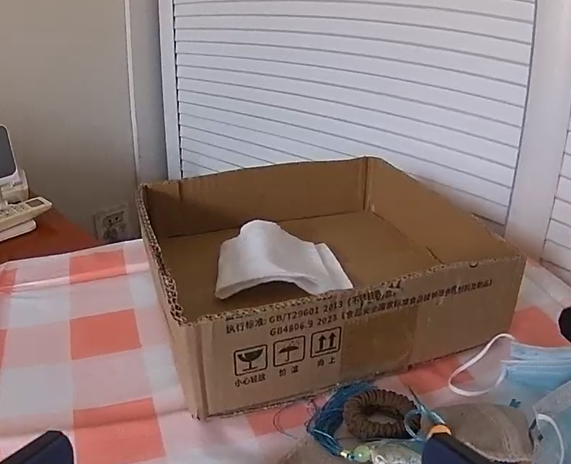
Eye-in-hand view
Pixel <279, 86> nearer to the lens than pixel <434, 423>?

no

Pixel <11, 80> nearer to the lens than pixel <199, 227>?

no

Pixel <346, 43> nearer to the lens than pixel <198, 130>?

yes

